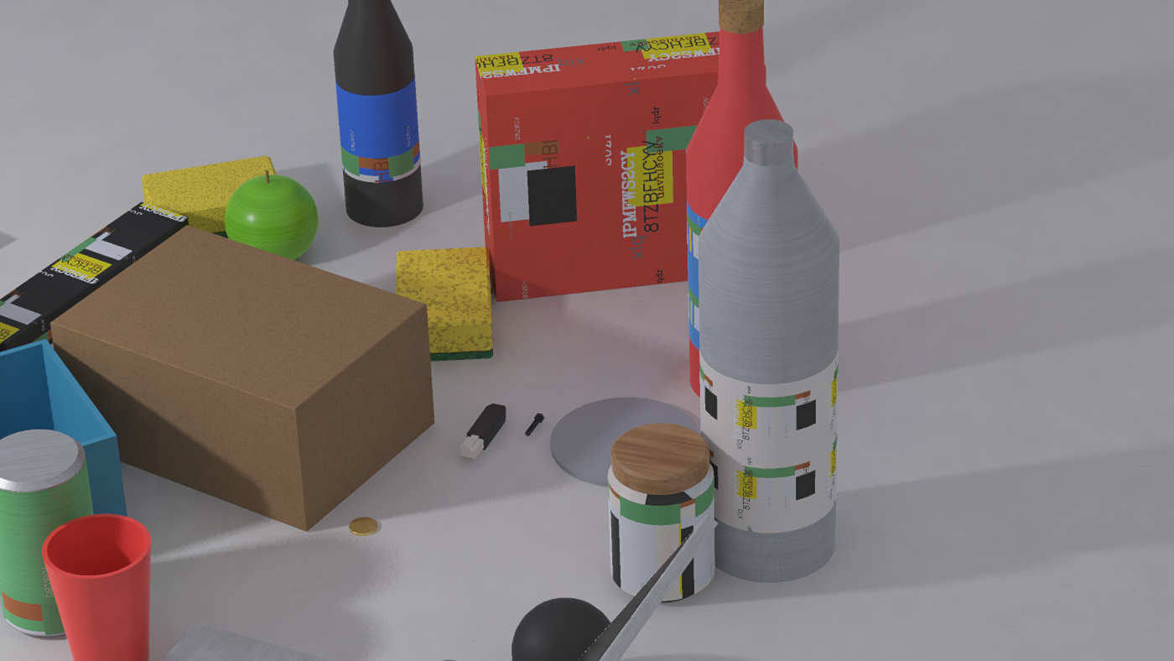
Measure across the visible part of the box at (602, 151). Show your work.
True size ≈ 18.4 cm
Opposite edges: (592, 45), (617, 287)
Size in pixels = √((617 − 592)² + (287 − 45)²) = 243 px
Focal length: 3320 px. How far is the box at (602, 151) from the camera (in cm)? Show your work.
Distance from the camera = focal length × true size ÷ size in pixels = 3320 × 18.4 ÷ 243 = 251.4 cm
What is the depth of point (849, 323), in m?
2.413
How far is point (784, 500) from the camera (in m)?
2.120
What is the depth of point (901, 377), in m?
2.351
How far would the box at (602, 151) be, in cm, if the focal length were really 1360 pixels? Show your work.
Distance from the camera = focal length × true size ÷ size in pixels = 1360 × 18.4 ÷ 243 = 103.0 cm
